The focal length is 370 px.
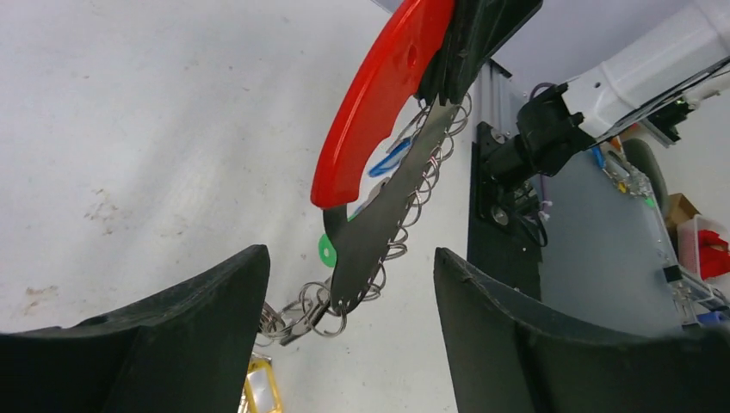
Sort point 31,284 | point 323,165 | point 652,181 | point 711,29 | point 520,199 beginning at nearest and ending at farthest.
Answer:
1. point 323,165
2. point 31,284
3. point 711,29
4. point 520,199
5. point 652,181

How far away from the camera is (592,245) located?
2.056ft

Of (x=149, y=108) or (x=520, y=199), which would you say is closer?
(x=149, y=108)

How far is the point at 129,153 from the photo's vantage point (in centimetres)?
30.4

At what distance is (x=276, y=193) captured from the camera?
359mm

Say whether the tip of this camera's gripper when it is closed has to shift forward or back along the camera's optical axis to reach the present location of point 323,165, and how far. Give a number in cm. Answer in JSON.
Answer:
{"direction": "back", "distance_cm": 5.0}

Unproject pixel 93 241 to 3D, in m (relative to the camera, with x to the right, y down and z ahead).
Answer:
(-0.192, 0.022, 0.263)

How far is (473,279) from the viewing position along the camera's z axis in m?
0.10

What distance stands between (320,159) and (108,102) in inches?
12.07

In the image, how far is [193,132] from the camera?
342mm

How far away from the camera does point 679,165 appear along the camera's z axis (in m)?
2.06

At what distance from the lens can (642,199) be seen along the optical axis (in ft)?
2.79

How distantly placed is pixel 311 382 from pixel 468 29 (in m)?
0.27

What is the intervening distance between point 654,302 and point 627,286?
3.24 inches

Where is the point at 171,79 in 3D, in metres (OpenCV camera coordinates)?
(-0.184, -0.127, 0.355)

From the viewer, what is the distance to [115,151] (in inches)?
11.76

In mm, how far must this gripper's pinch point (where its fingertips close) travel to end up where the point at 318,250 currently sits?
206

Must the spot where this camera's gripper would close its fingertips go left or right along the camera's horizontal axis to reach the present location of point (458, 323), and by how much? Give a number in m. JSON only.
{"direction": "right", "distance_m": 0.034}

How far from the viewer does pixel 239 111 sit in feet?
1.24

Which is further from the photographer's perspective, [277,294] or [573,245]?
[573,245]

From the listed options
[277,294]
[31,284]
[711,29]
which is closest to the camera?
[31,284]

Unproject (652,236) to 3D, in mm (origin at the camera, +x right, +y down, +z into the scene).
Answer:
(615, 53, 781)

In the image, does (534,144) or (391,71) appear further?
(534,144)

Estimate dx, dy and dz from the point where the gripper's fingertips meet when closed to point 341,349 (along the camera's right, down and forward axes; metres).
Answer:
(-0.014, 0.103, 0.172)

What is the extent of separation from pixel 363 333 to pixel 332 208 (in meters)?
0.25

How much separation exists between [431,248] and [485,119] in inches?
12.36

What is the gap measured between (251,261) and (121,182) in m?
0.23
